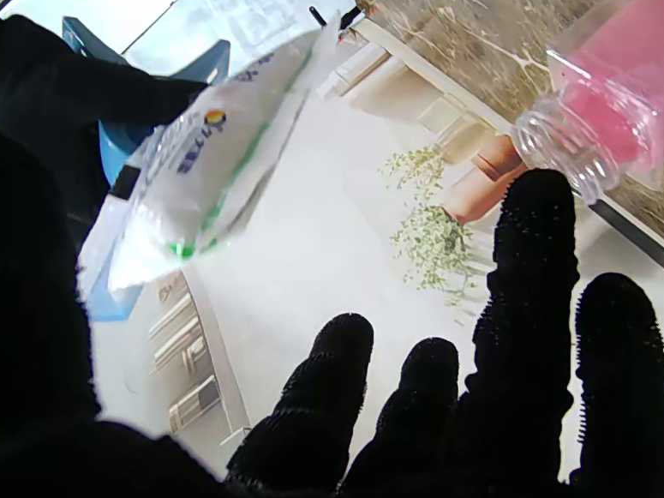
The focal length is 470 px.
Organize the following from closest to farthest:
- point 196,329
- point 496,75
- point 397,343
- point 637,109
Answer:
1. point 637,109
2. point 496,75
3. point 397,343
4. point 196,329

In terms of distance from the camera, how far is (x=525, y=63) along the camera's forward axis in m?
0.455

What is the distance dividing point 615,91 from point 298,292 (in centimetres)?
72.8

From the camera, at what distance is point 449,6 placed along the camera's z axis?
50.1cm

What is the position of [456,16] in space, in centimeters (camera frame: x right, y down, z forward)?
(13.7, -25.5, 50.3)

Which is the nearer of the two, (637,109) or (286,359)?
(637,109)

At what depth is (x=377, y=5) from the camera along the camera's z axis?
0.729 m

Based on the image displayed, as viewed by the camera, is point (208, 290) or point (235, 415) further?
point (208, 290)

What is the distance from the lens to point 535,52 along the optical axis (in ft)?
1.383

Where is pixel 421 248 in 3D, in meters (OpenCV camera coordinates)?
(0.149, -0.002, 0.762)

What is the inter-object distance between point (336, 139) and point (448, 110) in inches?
9.56

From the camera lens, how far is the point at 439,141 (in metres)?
0.821

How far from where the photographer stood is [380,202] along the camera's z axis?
841 mm

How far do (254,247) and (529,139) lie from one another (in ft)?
2.661

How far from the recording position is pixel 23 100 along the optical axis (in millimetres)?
199

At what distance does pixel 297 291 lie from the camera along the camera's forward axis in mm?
864

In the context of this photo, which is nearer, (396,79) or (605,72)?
(605,72)

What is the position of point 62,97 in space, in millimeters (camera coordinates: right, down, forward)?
(-111, -63, 196)

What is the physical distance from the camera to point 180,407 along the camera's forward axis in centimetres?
85.3

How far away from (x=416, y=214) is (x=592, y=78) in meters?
0.622

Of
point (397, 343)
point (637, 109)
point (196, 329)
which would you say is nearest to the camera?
point (637, 109)

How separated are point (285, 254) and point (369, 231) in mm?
181

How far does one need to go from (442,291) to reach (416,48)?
1.243 ft
